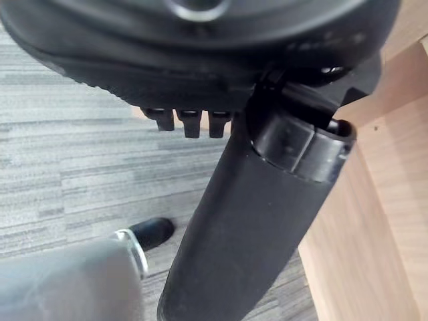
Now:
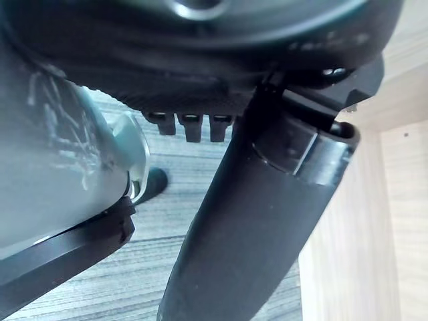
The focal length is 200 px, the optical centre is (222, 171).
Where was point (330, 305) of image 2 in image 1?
[337, 297]
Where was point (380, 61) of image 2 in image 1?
on the gripper
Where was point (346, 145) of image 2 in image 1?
on the gripper
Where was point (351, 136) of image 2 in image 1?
on the gripper
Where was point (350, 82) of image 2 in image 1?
on the gripper
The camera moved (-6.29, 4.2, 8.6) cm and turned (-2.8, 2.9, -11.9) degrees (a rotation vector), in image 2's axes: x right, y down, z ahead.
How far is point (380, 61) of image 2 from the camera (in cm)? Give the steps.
In image 1: it moves with the camera, so can't triangulate
Estimated depth ≈ 6.1 cm
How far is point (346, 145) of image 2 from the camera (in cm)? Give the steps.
In image 1: it moves with the camera, so can't triangulate
Estimated depth ≈ 4.3 cm
